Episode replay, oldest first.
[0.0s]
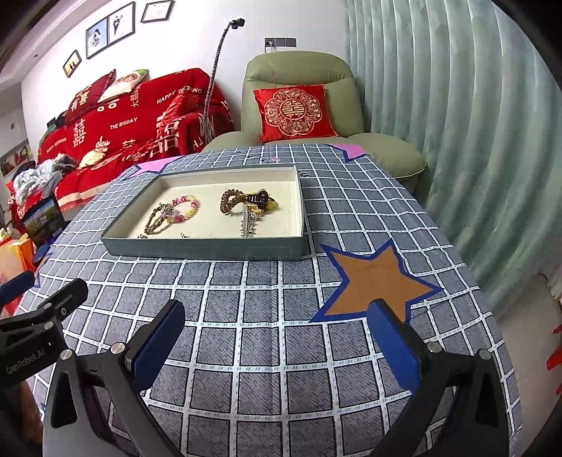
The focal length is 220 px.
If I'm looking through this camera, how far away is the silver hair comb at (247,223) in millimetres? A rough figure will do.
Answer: The estimated depth of the silver hair comb at (247,223) from the camera is 296 mm.
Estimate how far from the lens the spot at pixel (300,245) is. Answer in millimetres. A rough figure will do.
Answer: The camera's distance to the spot at pixel (300,245) comes out to 231 mm.
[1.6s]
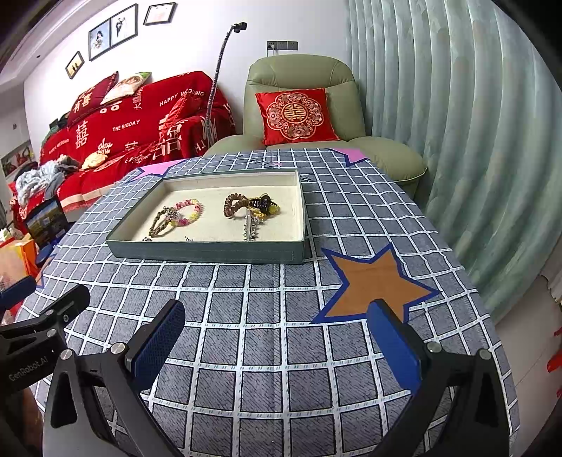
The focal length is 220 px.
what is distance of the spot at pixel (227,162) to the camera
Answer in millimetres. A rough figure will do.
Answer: The spot at pixel (227,162) appears at a camera distance of 538 mm.
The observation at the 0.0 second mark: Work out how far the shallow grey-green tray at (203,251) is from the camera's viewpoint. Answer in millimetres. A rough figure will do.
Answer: The shallow grey-green tray at (203,251) is at a depth of 243 mm.
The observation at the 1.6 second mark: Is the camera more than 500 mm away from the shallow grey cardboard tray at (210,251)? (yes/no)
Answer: No.
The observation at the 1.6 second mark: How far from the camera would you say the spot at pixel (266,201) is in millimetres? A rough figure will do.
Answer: The scene depth at the spot at pixel (266,201) is 318 mm.
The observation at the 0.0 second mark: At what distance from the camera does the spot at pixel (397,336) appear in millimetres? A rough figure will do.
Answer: The spot at pixel (397,336) sits 71 mm from the camera.
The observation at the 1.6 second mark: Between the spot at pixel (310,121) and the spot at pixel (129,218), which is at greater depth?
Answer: Of the spot at pixel (310,121) and the spot at pixel (129,218), the more distant from the viewpoint is the spot at pixel (310,121).
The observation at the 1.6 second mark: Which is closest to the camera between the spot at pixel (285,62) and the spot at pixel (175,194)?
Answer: Of the spot at pixel (285,62) and the spot at pixel (175,194), the one in front from the camera's view is the spot at pixel (175,194).
